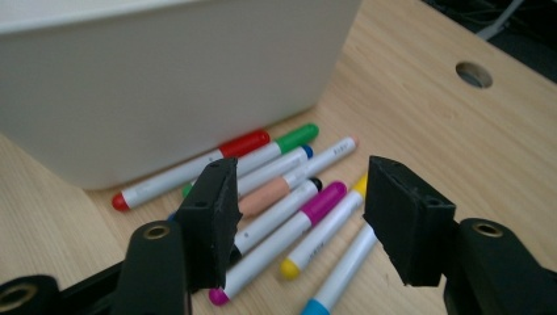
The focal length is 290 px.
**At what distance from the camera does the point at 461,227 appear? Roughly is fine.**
7 cm

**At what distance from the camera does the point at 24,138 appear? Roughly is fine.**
15 cm

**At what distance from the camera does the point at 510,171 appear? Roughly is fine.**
29 cm

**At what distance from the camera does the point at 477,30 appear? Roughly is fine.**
162 cm

